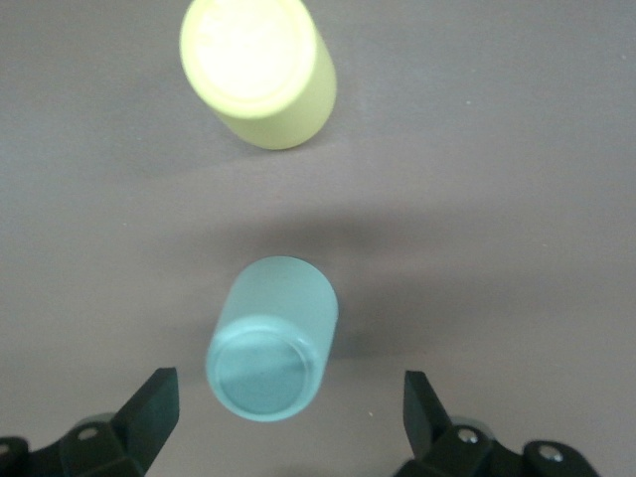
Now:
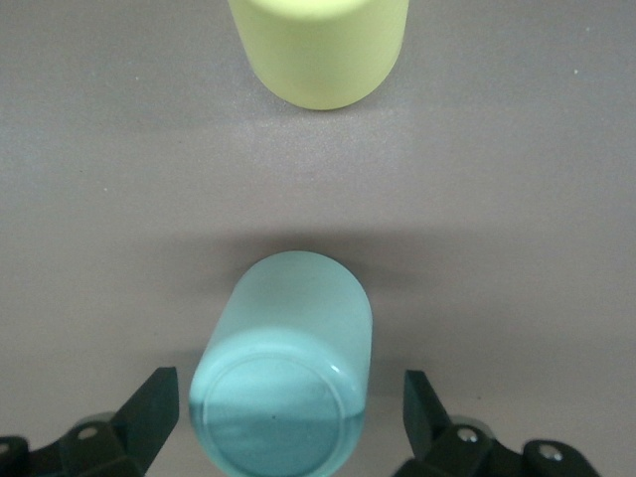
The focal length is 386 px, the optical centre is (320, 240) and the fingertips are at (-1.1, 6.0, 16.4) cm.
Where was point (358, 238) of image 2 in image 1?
[323, 234]
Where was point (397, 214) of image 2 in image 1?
[349, 219]
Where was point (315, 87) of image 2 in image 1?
[272, 140]
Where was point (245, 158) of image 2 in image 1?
[228, 190]
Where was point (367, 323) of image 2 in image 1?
[331, 308]
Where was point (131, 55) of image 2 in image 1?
[133, 122]
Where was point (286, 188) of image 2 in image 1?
[261, 210]
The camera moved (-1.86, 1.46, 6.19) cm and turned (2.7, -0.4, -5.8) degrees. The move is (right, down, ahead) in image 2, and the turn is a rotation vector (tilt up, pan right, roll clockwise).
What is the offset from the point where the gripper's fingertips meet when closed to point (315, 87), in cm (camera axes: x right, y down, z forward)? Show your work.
In image 1: (272, 140)
Lens distortion: small
Corrected for the turn = (272, 140) rotated by (-2.7, 0.4, 5.8) degrees = (285, 155)
Shift in y = 155 - 87 = 68 px
Pixels from centre = 155 - 240 = -85 px
Depth = (focal length * move down - pixels from centre * move ahead) / shift = (386 * 1.46 - (-85) * 6.19) / 68 = (563.56 - (-526.15)) / 68 = 1089.71 / 68 = 16.0 cm
Right of the camera = (x - centre x) * depth / focal length = (315 - 320) * 16.0 / 386 = -0.2 cm
Down from the camera = (y - centre y) * depth / focal length = (87 - 240) * 16.0 / 386 = -6.3 cm
From the fingertips = (right, down, depth) - fingertips = (-0.2, -6.3, 16.0) - (-1.1, 6.0, 16.4) = (0.9, -12.3, -0.4) cm
Is that point where the fingertips would close? no
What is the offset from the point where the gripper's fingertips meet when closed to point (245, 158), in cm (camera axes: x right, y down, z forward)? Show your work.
In image 1: (228, 190)
Lens distortion: small
Corrected for the turn = (228, 190) rotated by (-2.7, 0.4, 5.8) degrees = (236, 200)
Shift in y = 200 - 158 = 42 px
Pixels from centre = 200 - 240 = -40 px
Depth = (focal length * move down - pixels from centre * move ahead) / shift = (386 * 1.46 - (-40) * 6.19) / 42 = (563.56 - (-247.6)) / 42 = 811.16 / 42 = 19.3 cm
Right of the camera = (x - centre x) * depth / focal length = (245 - 320) * 19.3 / 386 = -3.8 cm
Down from the camera = (y - centre y) * depth / focal length = (158 - 240) * 19.3 / 386 = -4.1 cm
From the fingertips = (right, down, depth) - fingertips = (-3.8, -4.1, 19.3) - (-1.1, 6.0, 16.4) = (-2.7, -10.1, 2.9) cm
Is that point where the fingertips would close? no
